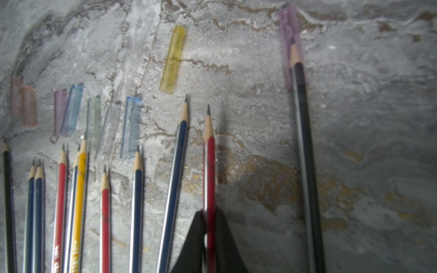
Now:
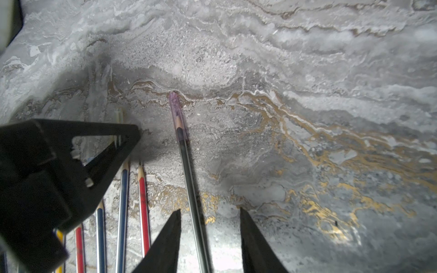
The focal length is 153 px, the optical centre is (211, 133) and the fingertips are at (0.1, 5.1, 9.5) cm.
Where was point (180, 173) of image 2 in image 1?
[281, 141]
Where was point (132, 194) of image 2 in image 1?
[190, 158]
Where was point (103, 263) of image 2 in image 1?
[138, 242]
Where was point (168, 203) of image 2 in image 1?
[254, 182]
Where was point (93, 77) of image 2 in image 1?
out of view
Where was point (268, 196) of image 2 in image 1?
out of view
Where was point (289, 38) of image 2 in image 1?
out of view
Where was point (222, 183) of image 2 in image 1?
[369, 169]
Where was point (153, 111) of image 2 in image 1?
[240, 37]
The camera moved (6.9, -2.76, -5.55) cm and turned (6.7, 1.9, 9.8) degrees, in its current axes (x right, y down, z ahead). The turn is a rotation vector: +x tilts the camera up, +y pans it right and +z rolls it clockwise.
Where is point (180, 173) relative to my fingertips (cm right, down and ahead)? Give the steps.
Same point in image 1: (281, 141)
Lens distortion: small
Without the rotation = (281, 141) rotated by (-6.7, -1.9, -9.8) degrees = (277, 147)
Parallax in x = 277 − 180 = 97 px
Pixels from centre = 277 − 211 = 66 px
Depth = (focal length × move right − pixels from centre × move ahead) / parallax = (153 × 6.9 − 66 × (-5.55)) / 97 = (1055.7 − (-366.3)) / 97 = 1422 / 97 = 14.7 cm
Right of the camera ≈ -3.0 cm
Down from the camera ≈ 3.6 cm
Offset = (right, down, depth) − fingertips = (-3.0, 3.6, 14.7) − (0.1, 5.1, 9.5) = (-3.1, -1.5, 5.2) cm
Between the fingers? no
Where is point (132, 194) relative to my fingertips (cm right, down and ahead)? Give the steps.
Same point in image 1: (190, 158)
Lens distortion: small
Without the rotation = (190, 158) rotated by (-6.7, -1.9, -9.8) degrees = (190, 181)
Parallax in x = 190 − 132 = 58 px
Pixels from centre = 190 − 211 = -21 px
Depth = (focal length × move right − pixels from centre × move ahead) / parallax = (153 × 6.9 − (-21) × (-5.55)) / 58 = (1055.7 − 116.55) / 58 = 939.15 / 58 = 16.2 cm
Right of the camera ≈ -8.3 cm
Down from the camera ≈ 6.0 cm
Offset = (right, down, depth) − fingertips = (-8.3, 6.0, 16.2) − (0.1, 5.1, 9.5) = (-8.4, 0.9, 6.7) cm
Between the fingers? no
